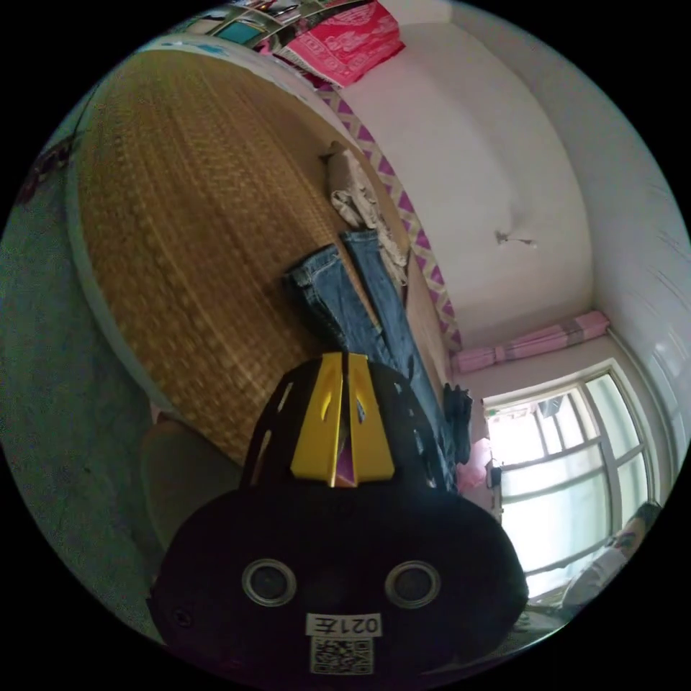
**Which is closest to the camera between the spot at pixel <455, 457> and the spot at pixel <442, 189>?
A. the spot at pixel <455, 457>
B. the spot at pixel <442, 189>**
A.

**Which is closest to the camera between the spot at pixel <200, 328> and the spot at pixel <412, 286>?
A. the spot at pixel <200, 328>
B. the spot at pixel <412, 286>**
A.

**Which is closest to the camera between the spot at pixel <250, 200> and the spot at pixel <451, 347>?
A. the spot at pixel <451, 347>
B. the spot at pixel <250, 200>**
B.

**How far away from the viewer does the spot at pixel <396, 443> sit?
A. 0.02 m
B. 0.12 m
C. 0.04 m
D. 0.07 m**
D.

